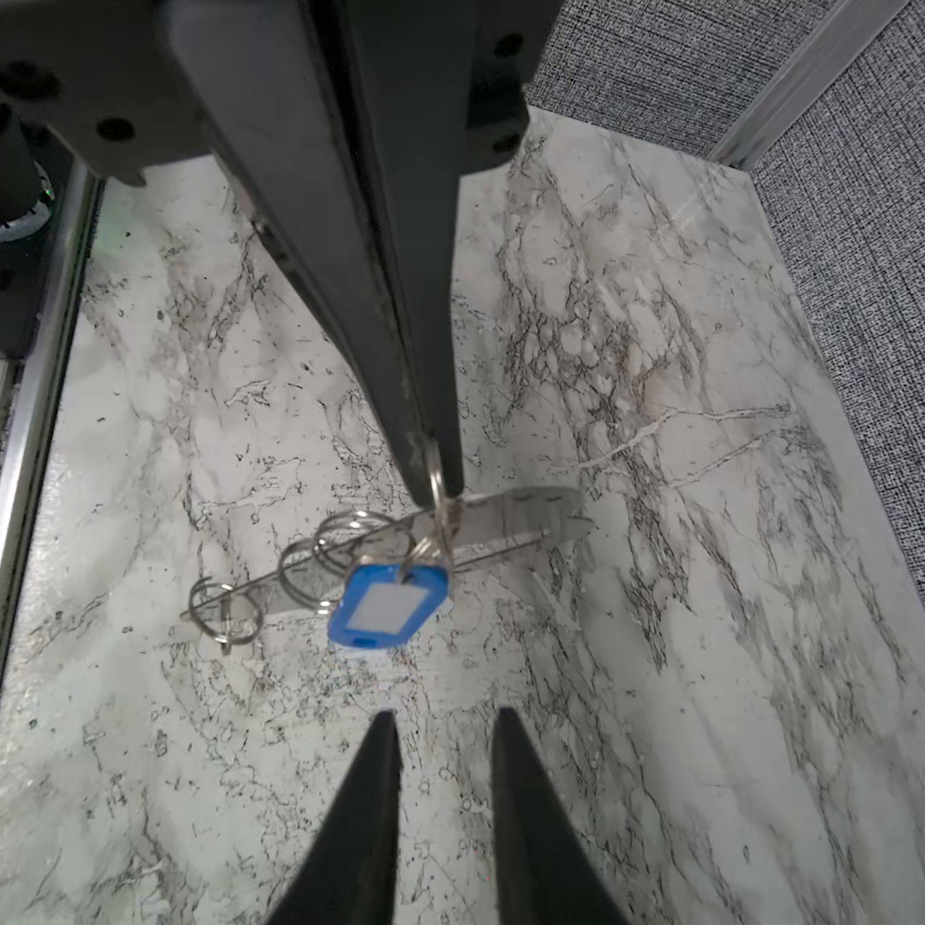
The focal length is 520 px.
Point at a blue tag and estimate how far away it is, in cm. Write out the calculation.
Location: (382, 611)
Edges: (337, 606), (438, 606)
Apparent size = 438 - 337 = 101 px
Physical size: about 2.4 cm
Depth = focal length * physical size / apparent size = 520 * 2.4 / 101 = 12.4 cm
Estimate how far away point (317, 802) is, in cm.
27.0
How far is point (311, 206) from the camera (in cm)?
7.8
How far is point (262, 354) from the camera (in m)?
0.35
